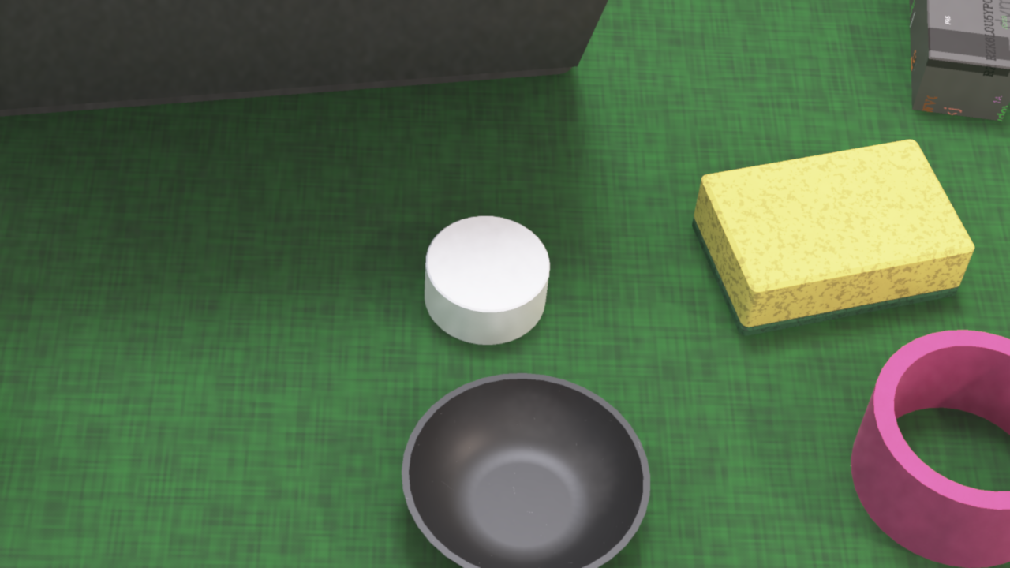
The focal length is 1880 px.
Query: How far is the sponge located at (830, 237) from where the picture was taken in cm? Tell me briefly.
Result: That's 88.2 cm.
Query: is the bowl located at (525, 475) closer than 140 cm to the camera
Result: Yes.
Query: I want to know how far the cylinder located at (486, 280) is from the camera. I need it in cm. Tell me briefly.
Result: It's about 86.6 cm away.
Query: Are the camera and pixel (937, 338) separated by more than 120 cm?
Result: No.
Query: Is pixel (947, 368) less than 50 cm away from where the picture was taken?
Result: No.
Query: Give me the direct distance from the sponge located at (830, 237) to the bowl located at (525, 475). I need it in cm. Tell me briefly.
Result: About 18.7 cm.
